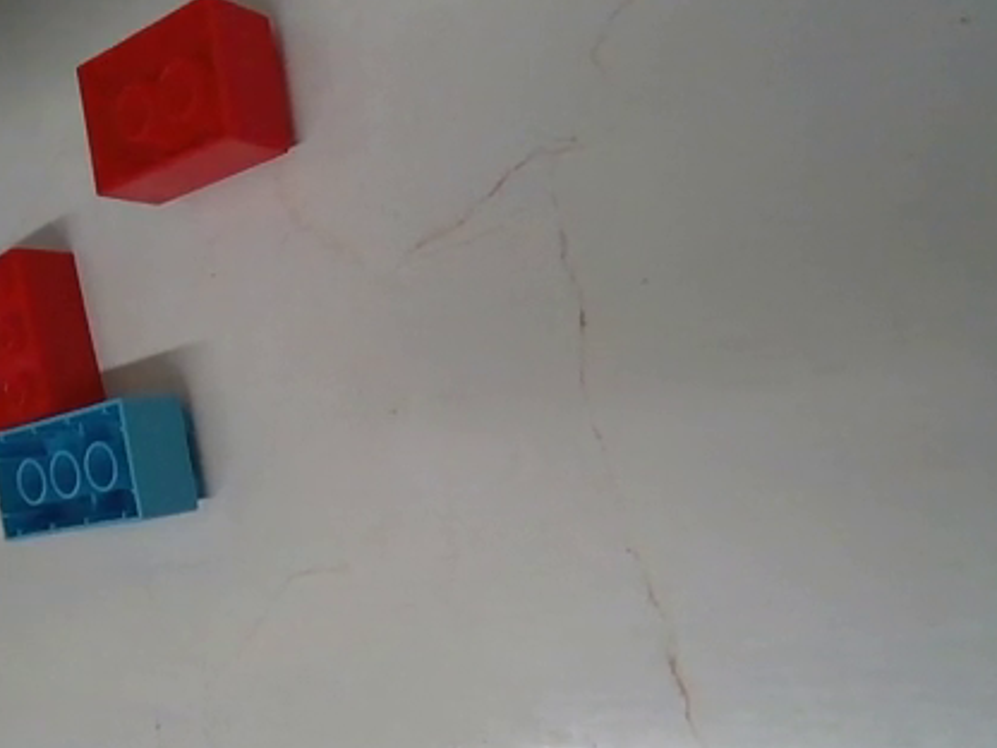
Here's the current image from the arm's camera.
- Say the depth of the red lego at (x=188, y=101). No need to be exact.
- Around 21 centimetres.
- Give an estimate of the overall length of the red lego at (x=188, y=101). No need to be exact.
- Around 5 centimetres.
